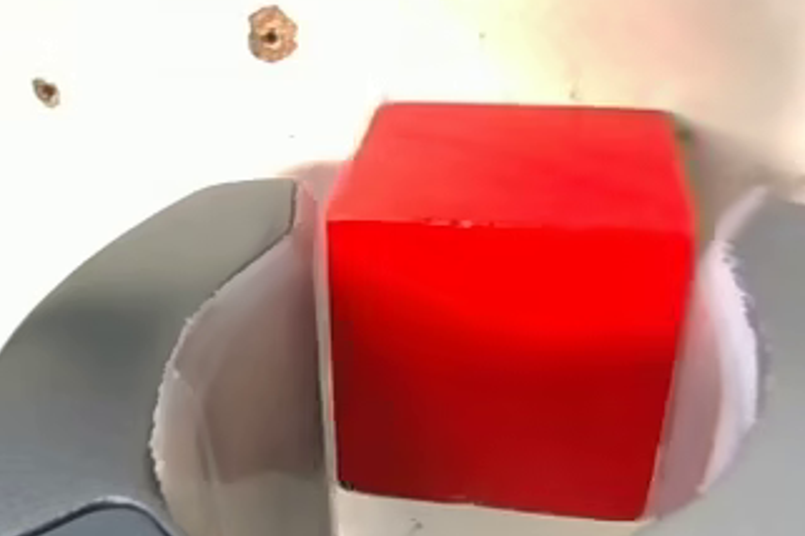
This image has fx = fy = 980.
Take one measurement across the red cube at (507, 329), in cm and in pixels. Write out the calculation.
True size ≈ 5.4 cm
Opposite edges: (502, 507), (514, 106)
Size in the image = √((514 - 502)² + (507 - 106)²) = 401 px
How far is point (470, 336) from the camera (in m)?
0.111
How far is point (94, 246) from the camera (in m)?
0.168
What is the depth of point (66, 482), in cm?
7.7
